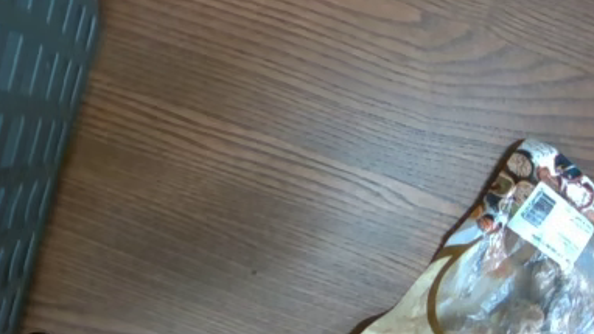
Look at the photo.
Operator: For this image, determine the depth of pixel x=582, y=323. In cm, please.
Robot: Approx. 33.4 centimeters
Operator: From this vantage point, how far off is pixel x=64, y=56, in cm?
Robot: Approx. 30.6 centimeters
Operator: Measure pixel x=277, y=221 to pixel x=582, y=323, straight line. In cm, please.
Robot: Approx. 22.2 centimeters
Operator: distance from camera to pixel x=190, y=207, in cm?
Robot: Approx. 37.0 centimeters
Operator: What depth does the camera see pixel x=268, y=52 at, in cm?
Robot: Approx. 36.9 centimeters
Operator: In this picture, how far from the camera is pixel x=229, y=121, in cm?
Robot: Approx. 36.9 centimeters
